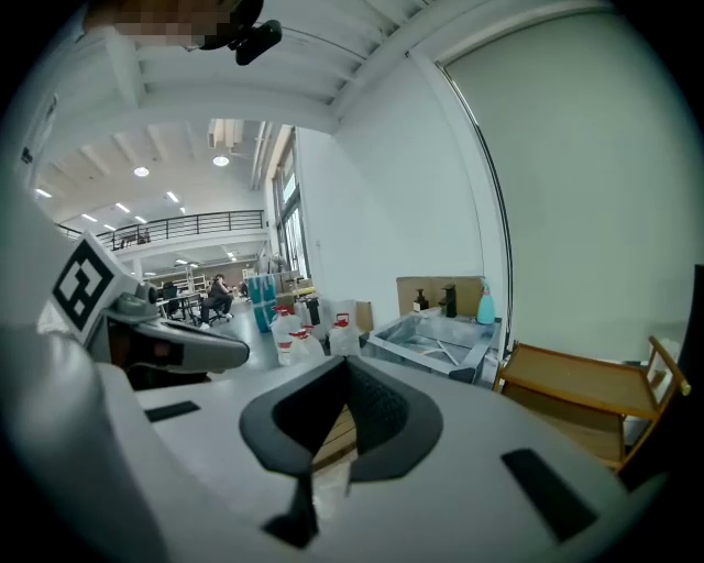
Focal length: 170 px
I'd like the distance from the camera to pixel <402, 254>. No need to be exact. Answer: 4 feet
Let me know the depth of pixel <307, 174>. No need to be exact. Answer: 7 feet
How far is pixel <293, 139> from me, looking through this camera? No need to be exact. Answer: 11 feet
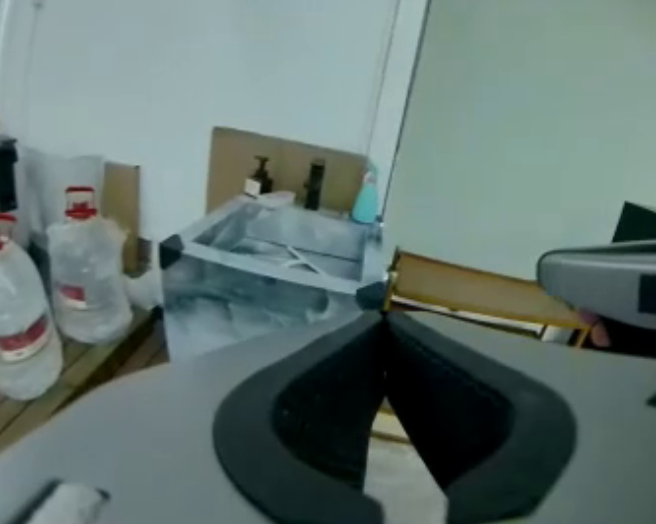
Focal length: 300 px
I'd like the distance from the camera to pixel <272, 140>. No need to be exact. Answer: 3 feet
Let me know the depth of pixel <292, 221>. No need to be exact. Answer: 3 feet
How far is pixel <280, 274> from me, looking through this camera? No need to be exact. Answer: 2 feet
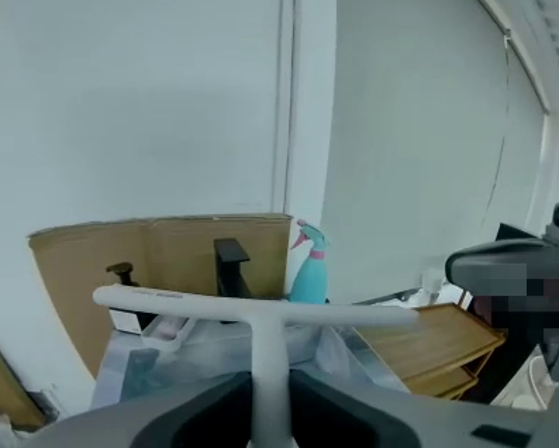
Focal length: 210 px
I'd like the distance from the camera to pixel <352, 369>. No need to be exact. Answer: 1 foot
Let me know the depth of pixel <78, 252>. No need to be exact. Answer: 1 foot
How far is pixel <134, 364> from me, looking through this camera? No need to be exact. Answer: 1 foot
